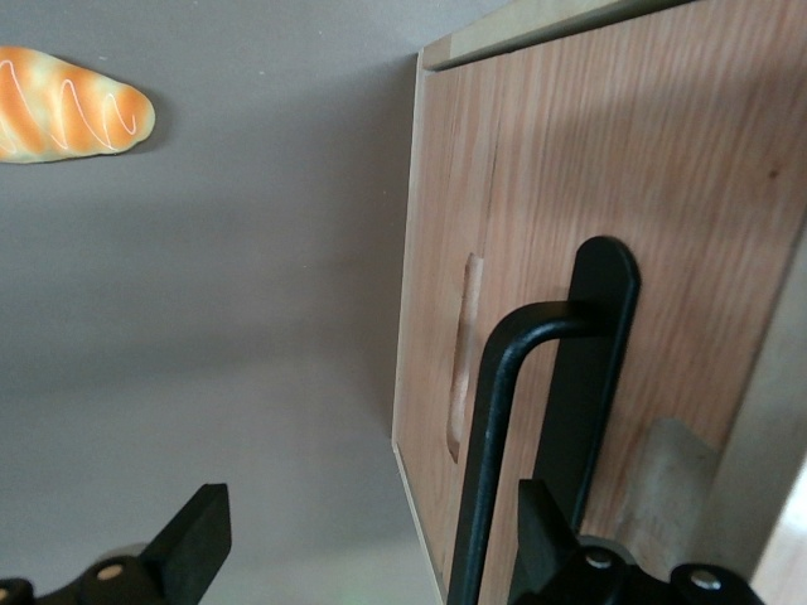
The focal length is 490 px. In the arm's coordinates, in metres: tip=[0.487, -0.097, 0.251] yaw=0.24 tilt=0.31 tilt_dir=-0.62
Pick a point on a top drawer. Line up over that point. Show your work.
Top drawer: at (605, 252)
Where the gripper would land: (325, 258)
Offset right in the image ≈ 0.069 m
Offset up in the image ≈ 0.072 m
Image right, in the arm's axes = (cos(yaw), sin(yaw)) = (cos(0.24), sin(0.24)) = (0.971, 0.238)
Image up, in the arm's axes = (-sin(yaw), cos(yaw)) = (-0.238, 0.971)
Move = offset right × image right + offset up × image up = 0.069 × (0.971, 0.238) + 0.072 × (-0.238, 0.971) = (0.050, 0.086) m
Target = tip + move = (0.487, -0.097) + (0.050, 0.086) = (0.537, -0.011) m
Length of the move = √(0.050² + 0.086²) = 0.099 m
Lined up already (within 0.02 m)? 0.099 ≥ 0.02, so no
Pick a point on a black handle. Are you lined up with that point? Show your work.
Black handle: at (559, 378)
Where the gripper would land: (325, 258)
Offset right in the image ≈ 0.065 m
Offset up in the image ≈ 0.025 m (measured parallel to the ground, though from here the point appears below the landing spot)
Image right, in the arm's axes = (cos(yaw), sin(yaw)) = (cos(0.24), sin(0.24)) = (0.971, 0.238)
Image up, in the arm's axes = (-sin(yaw), cos(yaw)) = (-0.238, 0.971)
Move = offset right × image right + offset up × image up = 0.065 × (0.971, 0.238) + 0.025 × (-0.238, 0.971) = (0.057, 0.040) m
Target = tip + move = (0.487, -0.097) + (0.057, 0.040) = (0.544, -0.057) m
Length of the move = √(0.057² + 0.040²) = 0.070 m
Lined up (within 0.02 m)? 0.070 ≥ 0.02, so no
